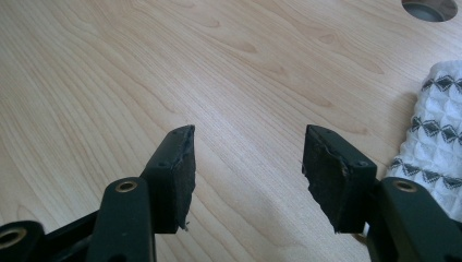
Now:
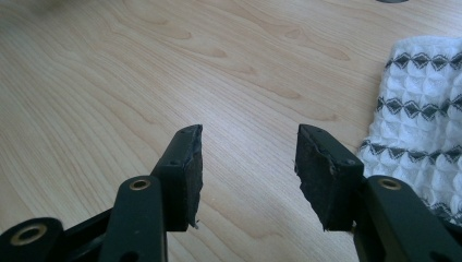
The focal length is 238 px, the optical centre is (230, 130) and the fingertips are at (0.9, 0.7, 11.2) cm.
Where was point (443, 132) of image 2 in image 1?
out of view
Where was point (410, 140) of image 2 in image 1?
[444, 165]
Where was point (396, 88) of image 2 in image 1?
[434, 111]
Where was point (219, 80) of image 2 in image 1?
[247, 76]
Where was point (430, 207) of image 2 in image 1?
out of view
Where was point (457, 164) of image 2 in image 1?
out of view
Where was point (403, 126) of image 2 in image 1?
[439, 149]
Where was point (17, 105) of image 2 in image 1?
[23, 73]
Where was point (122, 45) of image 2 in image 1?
[144, 24]
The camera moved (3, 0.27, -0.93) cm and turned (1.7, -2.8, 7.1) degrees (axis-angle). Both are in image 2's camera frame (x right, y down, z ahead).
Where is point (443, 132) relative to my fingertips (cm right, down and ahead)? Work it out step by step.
In image 1: out of view, so can't triangulate
Depth ~ 14.2 cm
Right of the camera ~ 12.9 cm
Down from the camera ~ 0.1 cm
Offset = (right, down, depth) - fingertips = (12.9, 0.1, 14.2) - (0.9, 0.7, 11.2) = (12.0, -0.6, 3.0) cm
If I closed now, would that point be between the fingertips? no
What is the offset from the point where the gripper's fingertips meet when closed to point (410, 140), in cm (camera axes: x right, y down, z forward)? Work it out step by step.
In image 1: (444, 165)
Lens distortion: small
With the camera's turn undone = (444, 165) rotated by (-1.7, 2.8, -7.1) degrees = (470, 145)
Parallax in x = 470 - 410 = 60 px
Pixels from centre = 470 - 230 = 240 px
Depth = (focal length * move right - pixels from centre * move ahead) / parallax = (238 * 3 - 240 * (-0.93)) / 60 = (714 - (-223.2)) / 60 = 937.2 / 60 = 15.6 cm
Right of the camera ~ 12.0 cm
Down from the camera ~ 0.6 cm
Offset = (right, down, depth) - fingertips = (12.0, 0.6, 15.6) - (0.9, 0.7, 11.2) = (11.1, -0.1, 4.4) cm
If I closed now, would that point be between the fingertips? no
